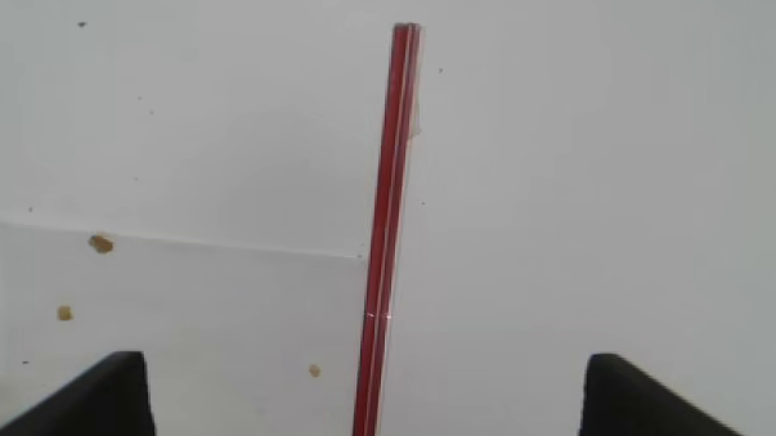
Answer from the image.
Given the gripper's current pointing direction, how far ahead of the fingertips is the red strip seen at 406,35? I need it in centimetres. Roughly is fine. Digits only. 16
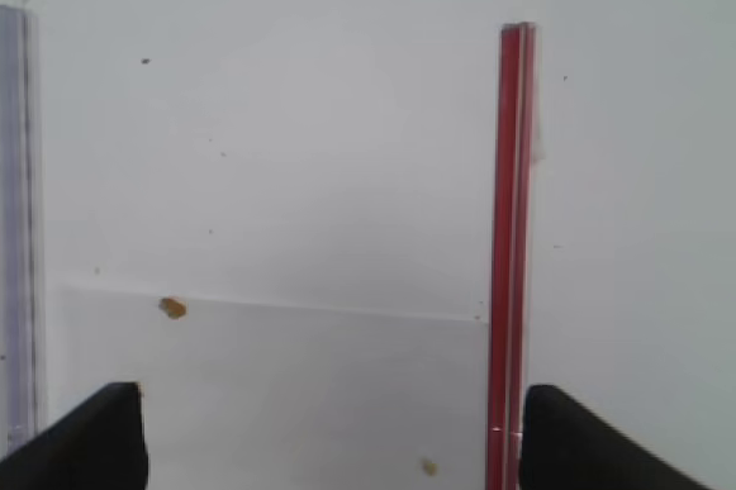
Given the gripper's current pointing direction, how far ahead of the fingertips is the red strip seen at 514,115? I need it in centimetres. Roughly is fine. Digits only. 10
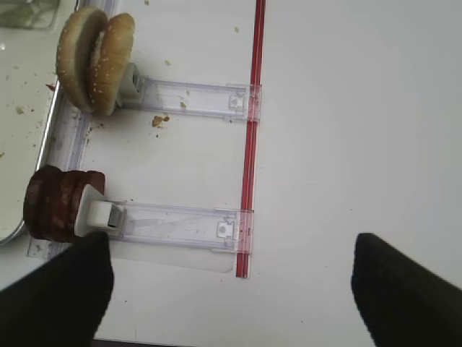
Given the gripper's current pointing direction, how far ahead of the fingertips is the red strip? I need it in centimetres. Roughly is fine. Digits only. 28
